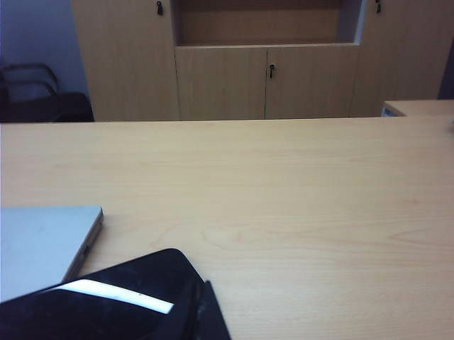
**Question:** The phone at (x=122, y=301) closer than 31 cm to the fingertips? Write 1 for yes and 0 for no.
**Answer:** 1

